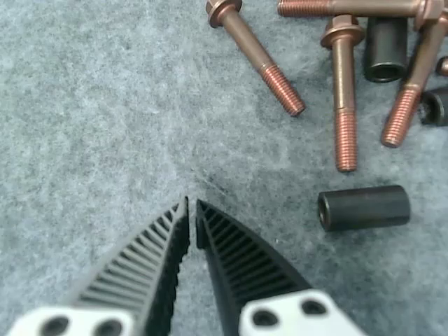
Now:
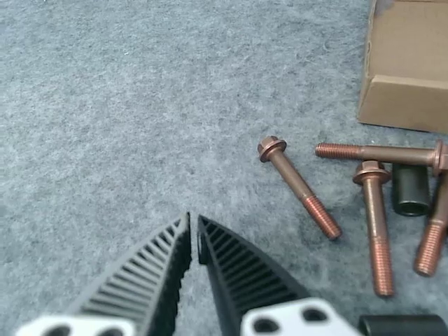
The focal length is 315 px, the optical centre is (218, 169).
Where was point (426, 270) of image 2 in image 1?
[393, 140]
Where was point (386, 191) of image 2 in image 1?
[357, 54]
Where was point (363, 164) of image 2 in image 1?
[334, 20]
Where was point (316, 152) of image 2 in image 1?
[279, 10]
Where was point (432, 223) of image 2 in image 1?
[407, 88]
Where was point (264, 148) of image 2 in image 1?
[213, 6]
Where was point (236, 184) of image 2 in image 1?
[182, 58]
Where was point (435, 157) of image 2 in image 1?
[421, 3]
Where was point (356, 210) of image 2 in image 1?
[322, 79]
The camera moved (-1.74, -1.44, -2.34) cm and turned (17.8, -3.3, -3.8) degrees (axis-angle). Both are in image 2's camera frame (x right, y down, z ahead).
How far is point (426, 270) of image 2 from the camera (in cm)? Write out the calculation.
Match in image 1: (393, 140)
Lens distortion: small
Without the rotation = (393, 140) rotated by (-17.8, 3.3, 3.8) degrees = (421, 253)
Disparity in y = 253 - 270 = -17 px
Pixels from centre = 253 - 169 = 84 px
Depth = (focal length × move down - pixels from centre × move ahead) / disparity = (315 × (-1.44) - 84 × (-2.34)) / (-17) = (-453.6 - (-196.56)) / (-17) = -257.04 / (-17) = 15.1 cm
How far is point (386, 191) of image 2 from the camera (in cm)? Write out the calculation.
Match in image 1: (357, 54)
Lens distortion: small
Without the rotation = (357, 54) rotated by (-17.8, 3.3, 3.8) degrees = (375, 164)
Disparity in y = 164 - 191 = -27 px
Pixels from centre = 164 - 169 = -5 px
Depth = (focal length × move down - pixels from centre × move ahead) / disparity = (315 × (-1.44) - (-5) × (-2.34)) / (-27) = (-453.6 - 11.7) / (-27) = -465.3 / (-27) = 17.2 cm
